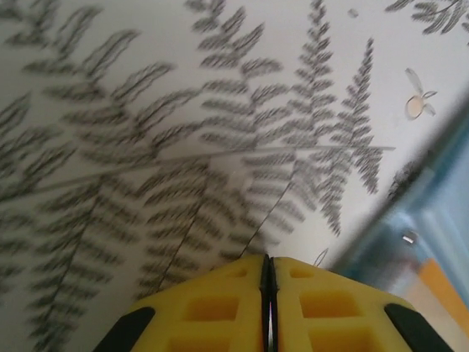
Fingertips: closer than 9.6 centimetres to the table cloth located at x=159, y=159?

Yes.

